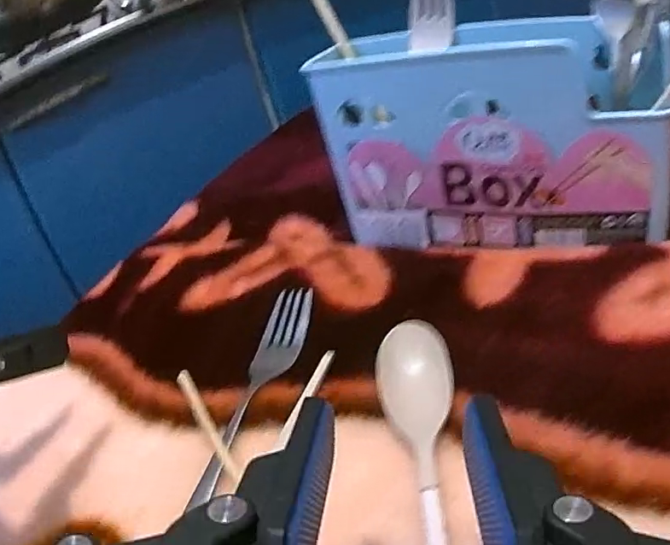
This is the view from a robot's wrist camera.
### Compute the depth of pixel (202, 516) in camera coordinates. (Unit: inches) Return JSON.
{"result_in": 3.0}

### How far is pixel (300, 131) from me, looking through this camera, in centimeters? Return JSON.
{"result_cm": 55.9}

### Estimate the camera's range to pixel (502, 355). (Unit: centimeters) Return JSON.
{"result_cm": 20.1}

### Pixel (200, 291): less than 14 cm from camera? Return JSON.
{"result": false}

